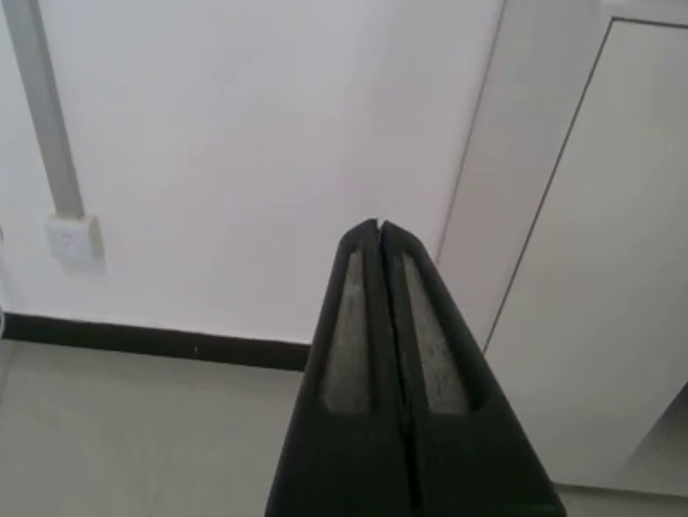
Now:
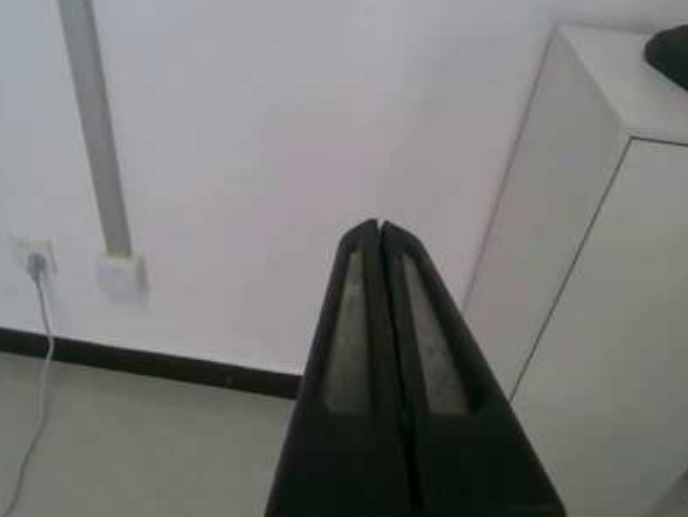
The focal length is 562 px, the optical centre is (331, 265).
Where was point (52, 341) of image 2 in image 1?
[3, 317]
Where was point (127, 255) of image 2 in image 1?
[78, 216]
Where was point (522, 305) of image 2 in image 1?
[501, 233]
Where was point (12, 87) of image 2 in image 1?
out of view
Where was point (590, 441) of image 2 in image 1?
[575, 377]
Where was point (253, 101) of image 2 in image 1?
[205, 35]
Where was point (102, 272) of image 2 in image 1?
[53, 235]
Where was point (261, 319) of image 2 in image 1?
[227, 281]
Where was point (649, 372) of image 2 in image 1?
[635, 294]
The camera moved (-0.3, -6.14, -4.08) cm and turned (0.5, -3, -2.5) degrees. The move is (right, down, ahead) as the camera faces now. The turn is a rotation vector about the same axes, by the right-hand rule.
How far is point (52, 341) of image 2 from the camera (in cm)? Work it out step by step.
Match in image 1: (3, 317)
Lens distortion: small
Without the rotation = (3, 317) rotated by (-0.5, 3, 2.5) degrees = (39, 307)
Disparity in y = 307 − 341 = -34 px
Pixels from centre = 307 − 265 = 42 px
Depth = (focal length × move down − pixels from centre × move ahead) ÷ disparity = (562 × (-6.14) − 42 × (-4.08)) ÷ (-34) = (-3450.68 − (-171.36)) ÷ (-34) = -3279.32 ÷ (-34) = 96.5 cm
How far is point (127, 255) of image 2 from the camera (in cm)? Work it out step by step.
Match in image 1: (78, 216)
Lens distortion: small
Without the rotation = (78, 216) rotated by (-0.5, 3, 2.5) degrees = (115, 212)
Disparity in y = 212 − 255 = -43 px
Pixels from centre = 212 − 265 = -53 px
Depth = (focal length × move down − pixels from centre × move ahead) ÷ disparity = (562 × (-6.14) − (-53) × (-4.08)) ÷ (-43) = (-3450.68 − 216.24) ÷ (-43) = -3666.92 ÷ (-43) = 85.3 cm
